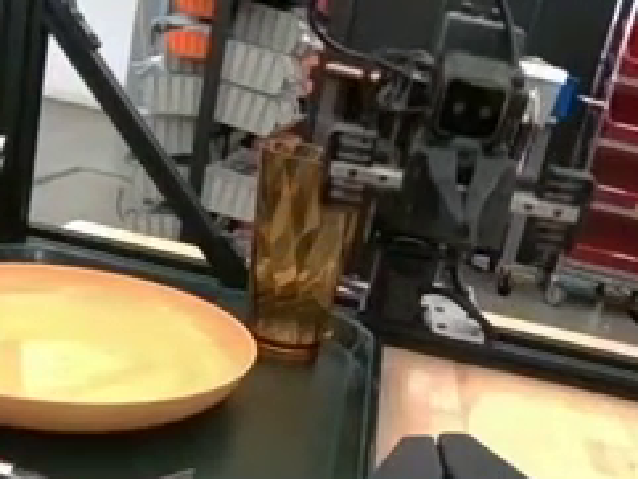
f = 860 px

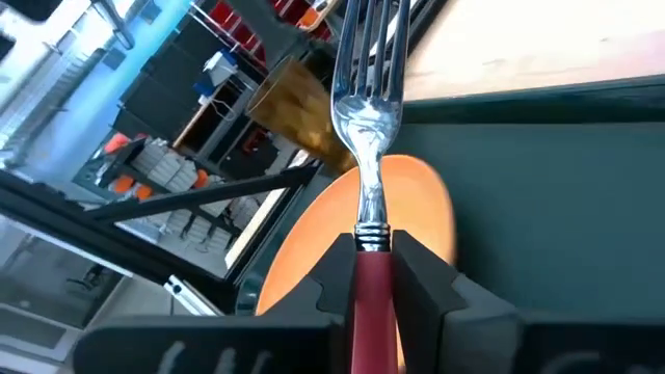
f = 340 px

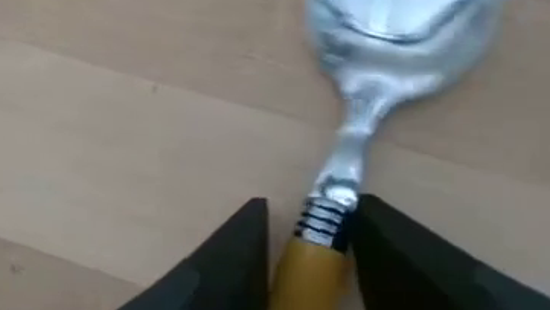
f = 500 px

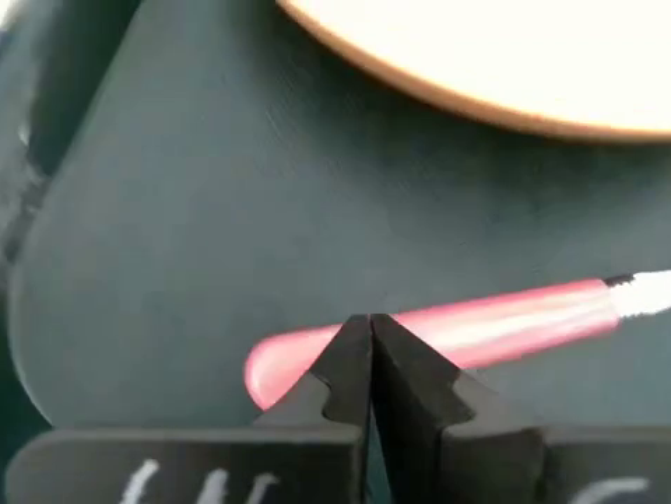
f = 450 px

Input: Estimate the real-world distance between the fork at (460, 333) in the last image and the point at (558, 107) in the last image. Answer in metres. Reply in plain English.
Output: roughly 0.059m
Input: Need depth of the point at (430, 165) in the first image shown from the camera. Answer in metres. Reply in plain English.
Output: 0.557m, roughly.
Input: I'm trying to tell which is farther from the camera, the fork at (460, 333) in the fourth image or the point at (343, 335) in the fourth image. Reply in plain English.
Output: Looks like the fork at (460, 333) in the fourth image.
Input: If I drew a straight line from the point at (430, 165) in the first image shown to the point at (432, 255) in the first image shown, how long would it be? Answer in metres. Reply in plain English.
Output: Just about 0.203m.
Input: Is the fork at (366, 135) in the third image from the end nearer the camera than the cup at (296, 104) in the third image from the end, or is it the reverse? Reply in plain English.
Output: The fork, by the look of it.
